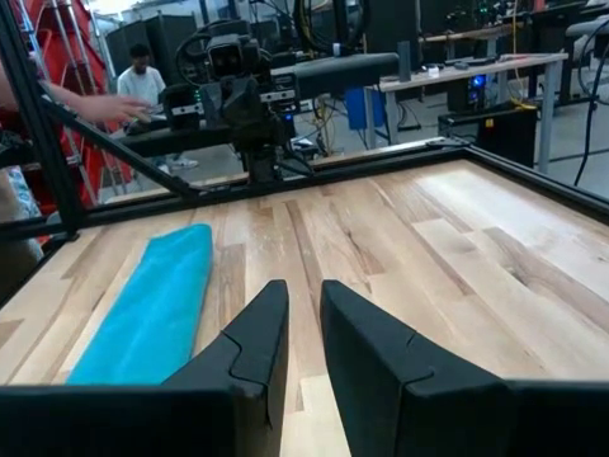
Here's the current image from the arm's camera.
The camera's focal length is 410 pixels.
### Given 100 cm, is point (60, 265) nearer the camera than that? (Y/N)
Y

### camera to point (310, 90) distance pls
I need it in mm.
1198

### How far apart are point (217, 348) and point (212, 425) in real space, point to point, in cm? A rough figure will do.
3

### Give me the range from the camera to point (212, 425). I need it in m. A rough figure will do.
0.03

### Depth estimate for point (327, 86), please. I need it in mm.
1197

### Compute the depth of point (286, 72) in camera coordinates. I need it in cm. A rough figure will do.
56

